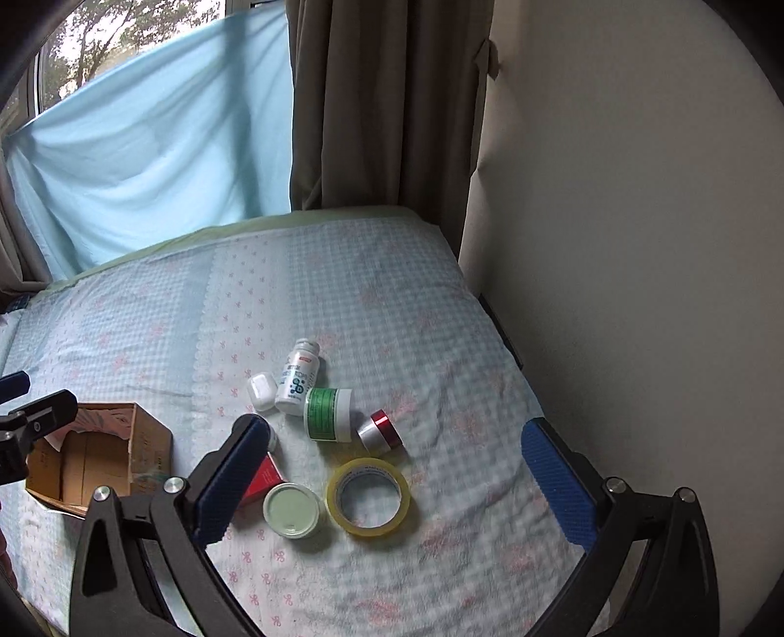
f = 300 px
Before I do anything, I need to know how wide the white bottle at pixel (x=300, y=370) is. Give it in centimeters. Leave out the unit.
4.5
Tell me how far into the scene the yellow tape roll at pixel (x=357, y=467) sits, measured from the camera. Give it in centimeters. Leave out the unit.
32.5
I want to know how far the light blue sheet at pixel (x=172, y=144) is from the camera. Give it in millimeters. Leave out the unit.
577
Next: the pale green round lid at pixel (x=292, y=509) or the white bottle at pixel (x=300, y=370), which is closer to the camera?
pale green round lid
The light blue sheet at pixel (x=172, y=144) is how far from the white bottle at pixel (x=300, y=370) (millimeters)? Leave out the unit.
843
